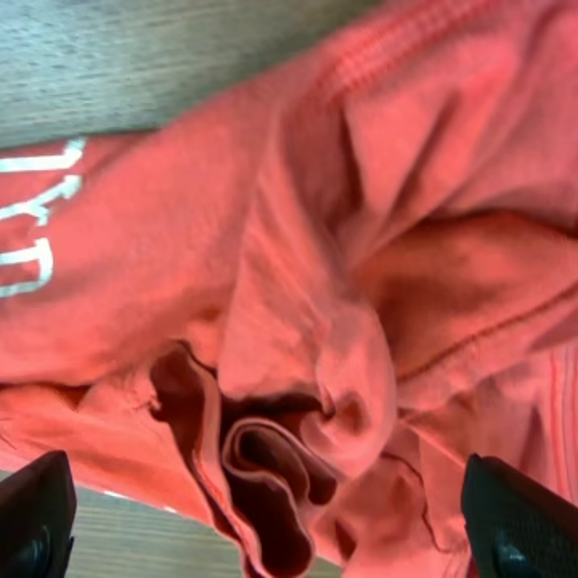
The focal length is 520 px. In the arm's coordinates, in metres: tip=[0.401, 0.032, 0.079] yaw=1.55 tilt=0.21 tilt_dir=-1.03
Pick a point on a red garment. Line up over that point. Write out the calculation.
Red garment: pixel (281, 299)
Spot straight below the gripper: (317, 306)
Offset right in the picture ≈ -0.011 m
Offset up in the picture ≈ -0.001 m
Picture right, in the arm's axes = (cos(yaw), sin(yaw)) = (cos(1.55), sin(1.55)) = (0.021, 1.000)
Picture up, in the arm's axes = (-sin(yaw), cos(yaw)) = (-1.000, 0.021)
Move = offset right · picture right + offset up · picture up = -0.011 · (0.021, 1.000) + (-0.001) · (-1.000, 0.021) = (0.001, -0.011) m
Goal = tip + move = (0.401, 0.032) + (0.001, -0.011) = (0.402, 0.021) m
Distance to move = √(0.001² + (-0.011)²) = 0.011 m
Lined up before moving (within 0.02 m)? 0.011 < 0.02, so yes
